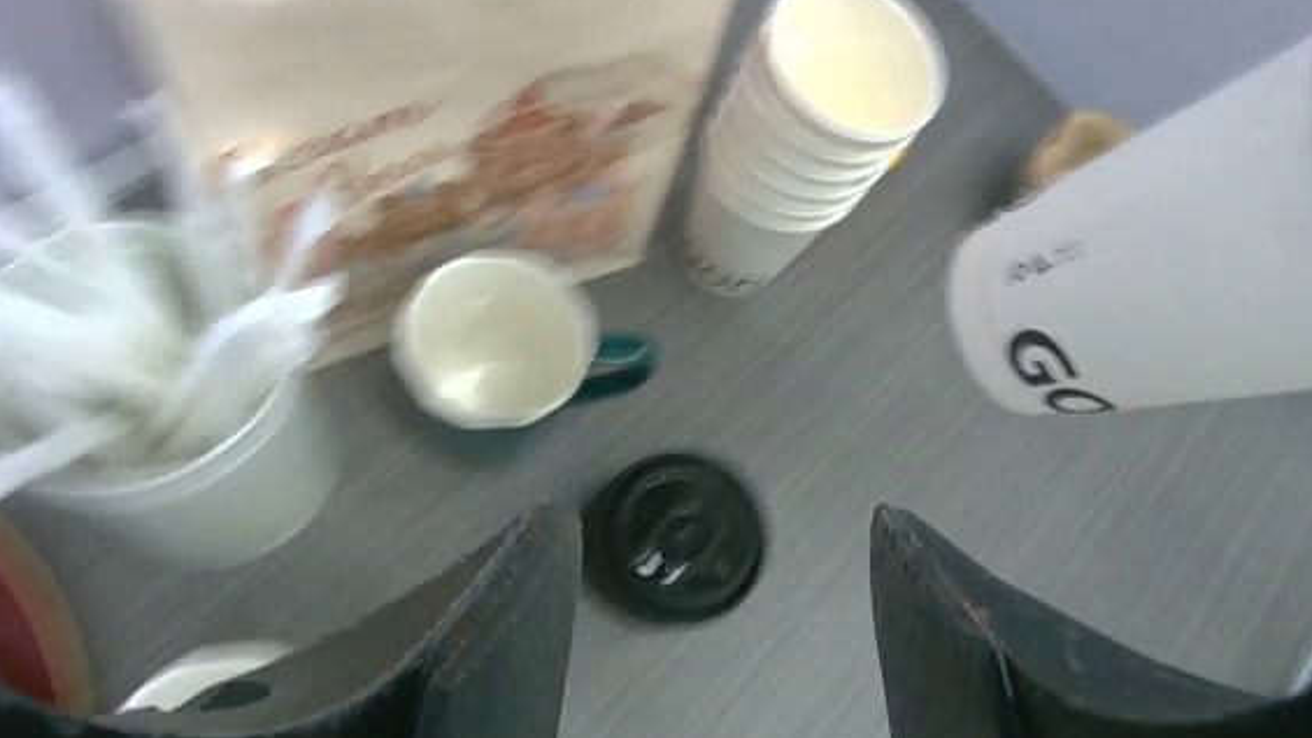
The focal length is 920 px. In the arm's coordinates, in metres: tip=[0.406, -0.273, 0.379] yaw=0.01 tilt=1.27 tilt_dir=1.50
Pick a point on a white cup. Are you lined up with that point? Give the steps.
White cup: at (1280, 240)
Going straight down, the gripper lands at: (535, 689)
Offset right in the image ≈ 0.110 m
Offset up in the image ≈ 0.058 m
Image right, in the arm's axes = (cos(yaw), sin(yaw)) = (cos(0.01), sin(0.01)) = (1.000, 0.010)
Image up, in the arm's axes = (-sin(yaw), cos(yaw)) = (-0.010, 1.000)
Move = offset right · image right + offset up · image up = 0.110 · (1.000, 0.010) + 0.058 · (-0.010, 1.000) = (0.109, 0.059) m
Target = tip + move = (0.406, -0.273) + (0.109, 0.059) = (0.515, -0.214) m
Length of the move = √(0.109² + 0.059²) = 0.124 m
Lined up (within 0.02 m)? 0.124 ≥ 0.02, so no
